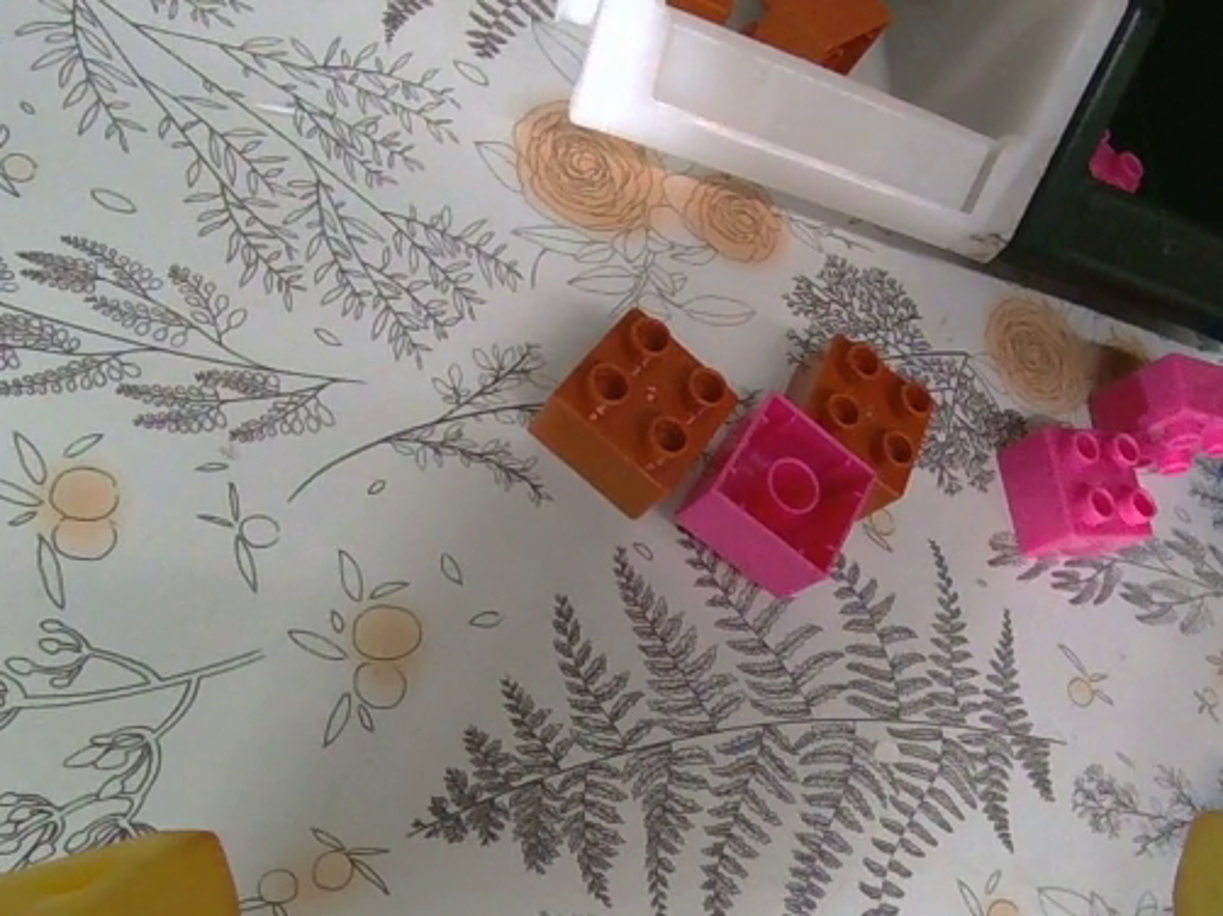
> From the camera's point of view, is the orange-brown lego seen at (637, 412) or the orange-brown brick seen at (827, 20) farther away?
orange-brown brick
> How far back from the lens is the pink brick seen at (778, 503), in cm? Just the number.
20.3
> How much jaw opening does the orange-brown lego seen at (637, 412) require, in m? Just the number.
0.031
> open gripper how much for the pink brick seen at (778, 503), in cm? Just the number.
3.3
